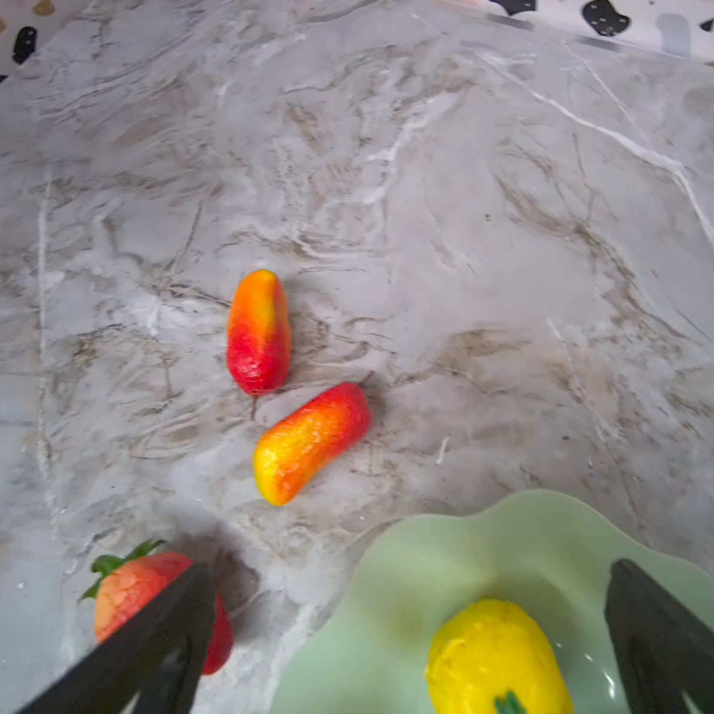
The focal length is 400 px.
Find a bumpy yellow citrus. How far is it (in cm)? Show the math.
Position in the image: (495, 655)
Endpoints: (429, 656), (554, 656)
Size in the image = 554 - 429 = 125 px
Actual size ≈ 5.4 cm
Depth = focal length * actual size / size in the image = 400 * 5.4 / 125 = 17.3 cm
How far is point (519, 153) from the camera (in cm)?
34.8
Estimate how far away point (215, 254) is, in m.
0.338
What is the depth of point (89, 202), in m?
0.374
